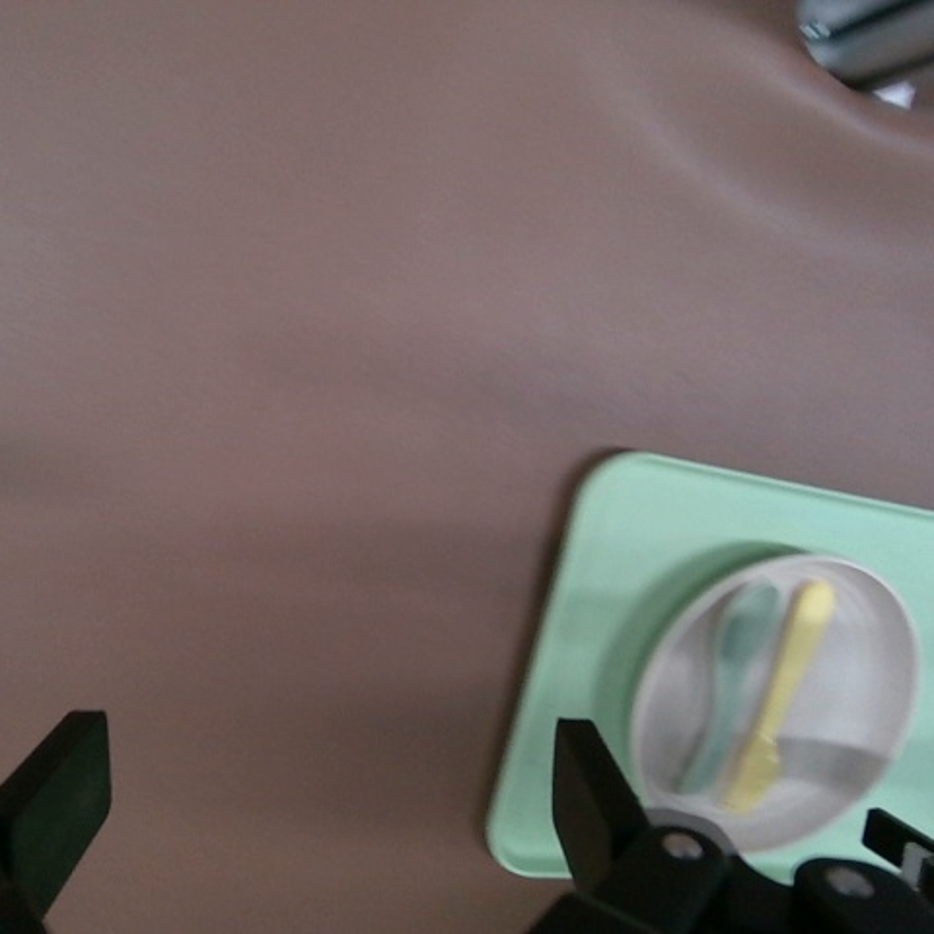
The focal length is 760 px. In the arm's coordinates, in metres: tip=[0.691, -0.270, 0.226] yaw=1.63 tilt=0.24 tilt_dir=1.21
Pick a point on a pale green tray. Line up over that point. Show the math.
Pale green tray: pixel (660, 526)
Going straight down, the gripper lands at: (261, 522)
Error right in the picture ≈ 0.224 m
Error up in the picture ≈ -0.019 m
Picture right, in the arm's axes = (cos(yaw), sin(yaw)) = (cos(1.63), sin(1.63)) = (-0.059, 0.998)
Picture up, in the arm's axes = (-sin(yaw), cos(yaw)) = (-0.998, -0.059)
Move = error right * picture right + error up * picture up = 0.224 * (-0.059, 0.998) + (-0.019) * (-0.998, -0.059) = (0.006, 0.225) m
Goal = tip + move = (0.691, -0.270) + (0.006, 0.225) = (0.697, -0.045) m
Distance to move = sqrt(0.006^2 + 0.225^2) = 0.225 m
Lined up to begin with (within 0.02 m)? 0.225 >= 0.02, so no
